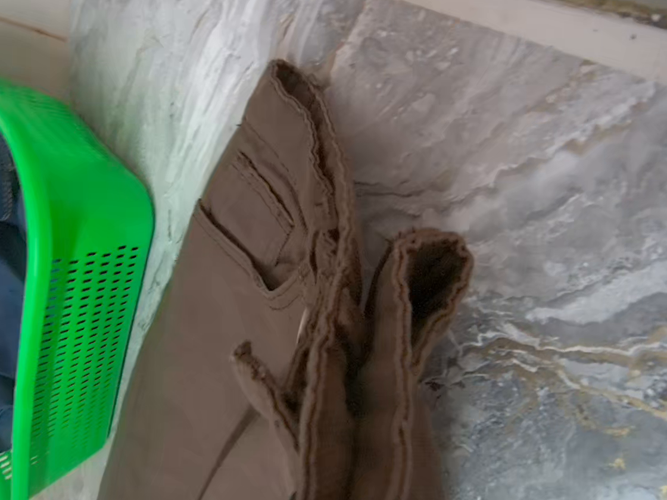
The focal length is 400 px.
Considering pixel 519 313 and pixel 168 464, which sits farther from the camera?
pixel 168 464

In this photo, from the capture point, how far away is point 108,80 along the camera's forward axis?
355mm

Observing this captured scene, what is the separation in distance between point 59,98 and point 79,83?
0.049 m

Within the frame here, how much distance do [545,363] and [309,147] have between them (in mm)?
143

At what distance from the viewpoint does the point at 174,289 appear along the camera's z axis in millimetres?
304

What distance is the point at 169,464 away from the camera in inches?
12.73

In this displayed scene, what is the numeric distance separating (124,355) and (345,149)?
302 millimetres

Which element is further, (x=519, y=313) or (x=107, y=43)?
(x=107, y=43)

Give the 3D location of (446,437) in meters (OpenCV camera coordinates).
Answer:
(0.054, 0.085, 0.188)

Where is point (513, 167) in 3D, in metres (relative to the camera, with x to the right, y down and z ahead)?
(0.072, -0.030, 0.165)

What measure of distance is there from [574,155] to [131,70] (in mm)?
325

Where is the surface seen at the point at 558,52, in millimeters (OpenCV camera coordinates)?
(83, -68, 155)

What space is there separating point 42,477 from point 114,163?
27.9 centimetres

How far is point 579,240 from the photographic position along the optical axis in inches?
6.00

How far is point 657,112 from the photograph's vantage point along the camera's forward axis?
138 millimetres

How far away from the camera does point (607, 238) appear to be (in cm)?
14.7

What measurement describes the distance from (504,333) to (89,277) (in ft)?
0.906

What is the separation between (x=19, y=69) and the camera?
41.5 cm

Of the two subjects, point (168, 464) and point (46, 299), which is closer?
point (46, 299)

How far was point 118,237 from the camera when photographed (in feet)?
0.967

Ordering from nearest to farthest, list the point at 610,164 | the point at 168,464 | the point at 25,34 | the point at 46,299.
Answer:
the point at 610,164
the point at 46,299
the point at 168,464
the point at 25,34

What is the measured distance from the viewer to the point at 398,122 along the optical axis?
0.638ft

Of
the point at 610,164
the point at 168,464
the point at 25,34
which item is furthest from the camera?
the point at 25,34
